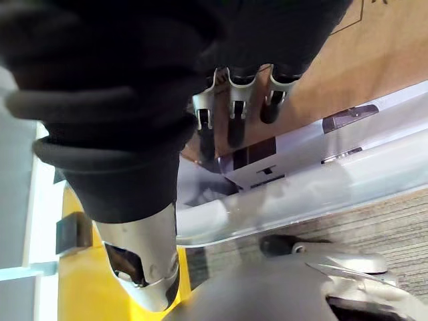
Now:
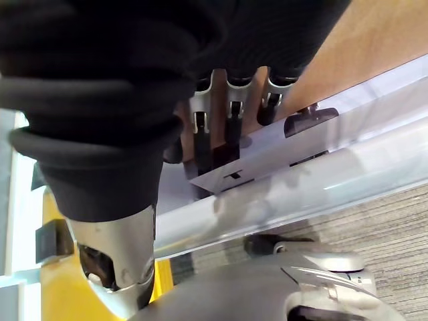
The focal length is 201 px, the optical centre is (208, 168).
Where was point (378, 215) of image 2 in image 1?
[400, 217]
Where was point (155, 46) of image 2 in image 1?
on the gripper
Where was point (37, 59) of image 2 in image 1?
on the gripper
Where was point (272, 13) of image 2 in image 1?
on the gripper
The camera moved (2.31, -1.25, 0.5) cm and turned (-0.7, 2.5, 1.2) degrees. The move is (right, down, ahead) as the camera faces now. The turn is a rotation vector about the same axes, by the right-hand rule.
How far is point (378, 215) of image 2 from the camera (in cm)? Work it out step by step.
In image 1: (400, 217)
Lens distortion: small
Without the rotation = (400, 217) rotated by (0.7, -2.5, -1.2) degrees = (384, 209)
Shift in x = 384 - 378 = 6 px, too small to triangulate
Depth ≈ 49.4 cm
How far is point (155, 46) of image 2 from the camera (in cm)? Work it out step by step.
In image 1: it moves with the camera, so can't triangulate
Depth ≈ 4.6 cm
